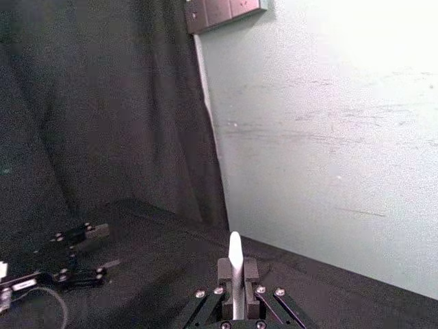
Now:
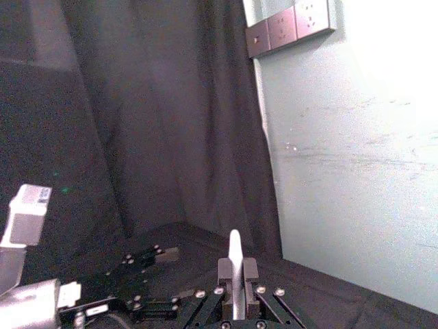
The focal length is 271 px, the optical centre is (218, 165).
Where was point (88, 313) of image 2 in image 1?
[15, 288]
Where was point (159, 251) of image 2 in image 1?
[89, 227]
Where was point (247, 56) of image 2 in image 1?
[187, 32]
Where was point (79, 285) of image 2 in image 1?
[6, 264]
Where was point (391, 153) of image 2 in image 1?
[315, 128]
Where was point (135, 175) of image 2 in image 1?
[76, 155]
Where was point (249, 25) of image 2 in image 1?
[187, 0]
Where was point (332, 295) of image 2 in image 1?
[251, 256]
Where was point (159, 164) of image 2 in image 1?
[102, 143]
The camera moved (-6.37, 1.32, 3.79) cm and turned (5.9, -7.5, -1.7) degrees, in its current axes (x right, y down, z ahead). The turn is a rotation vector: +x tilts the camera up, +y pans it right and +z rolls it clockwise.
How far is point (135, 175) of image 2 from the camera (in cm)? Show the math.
In image 1: (76, 155)
Lens distortion: small
With the camera's turn undone = (76, 155) rotated by (-5.9, 7.5, 1.7) degrees = (118, 179)
Shift in x = 118 - 135 = -17 px
Pixels from centre = 118 - 218 = -100 px
Depth = (focal length × move right - pixels from centre × move ahead) / shift = (271 × (-6.37) - (-100) × 3.79) / (-17) = (-1726.27 - (-379)) / (-17) = -1347.27 / (-17) = 79.3 cm
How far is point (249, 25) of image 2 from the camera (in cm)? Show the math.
In image 1: (187, 0)
Lens distortion: small
With the camera's turn undone = (187, 0) rotated by (-5.9, 7.5, 1.7) degrees = (228, 37)
Shift in x = 228 - 249 = -21 px
Pixels from centre = 228 - 218 = 10 px
Depth = (focal length × move right - pixels from centre × move ahead) / shift = (271 × (-6.37) - 10 × 3.79) / (-21) = (-1726.27 - 37.9) / (-21) = -1764.17 / (-21) = 84.0 cm
